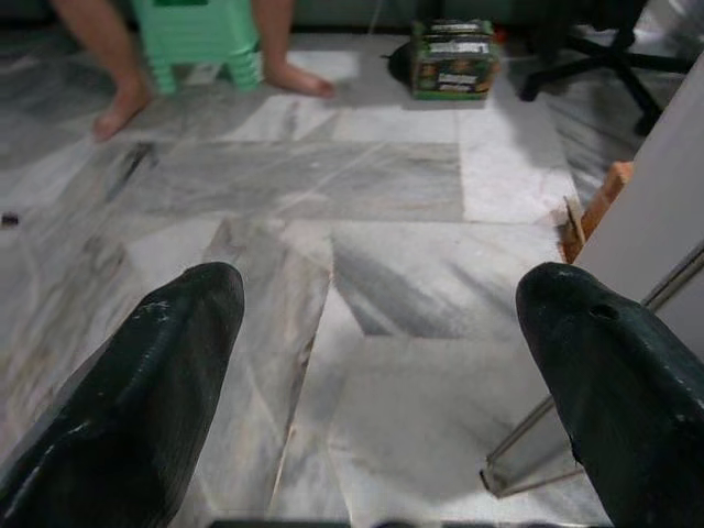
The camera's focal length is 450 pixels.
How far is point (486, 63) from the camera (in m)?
1.191
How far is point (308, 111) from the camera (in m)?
1.284
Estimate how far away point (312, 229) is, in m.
1.013
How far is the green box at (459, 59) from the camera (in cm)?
119.8
